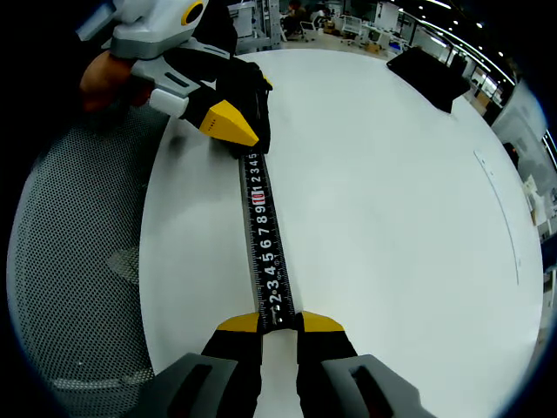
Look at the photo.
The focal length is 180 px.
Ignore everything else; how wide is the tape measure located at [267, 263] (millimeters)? 23 millimeters
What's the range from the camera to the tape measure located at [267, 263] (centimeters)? 12.3 centimeters
